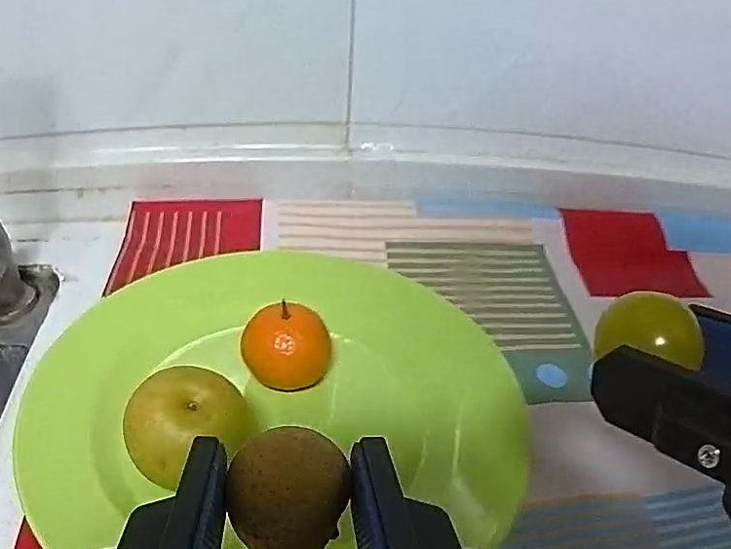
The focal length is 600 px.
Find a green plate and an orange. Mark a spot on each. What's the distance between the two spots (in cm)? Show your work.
Green plate: at (416, 376), depth ≈ 27.8 cm
Orange: at (286, 345), depth ≈ 26.0 cm
Offset across the image ≈ 6.4 cm
Depth offset = 27.8 - 26.0 = 1.8 cm
Straight-line distance = √(offset across the image² + depth offset²) = √(6.4² + 1.8²) = 6.6 cm
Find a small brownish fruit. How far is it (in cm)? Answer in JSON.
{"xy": [286, 473], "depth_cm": 11.1}
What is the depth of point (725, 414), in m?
0.093
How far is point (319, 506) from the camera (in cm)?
10.9
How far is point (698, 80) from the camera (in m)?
0.349
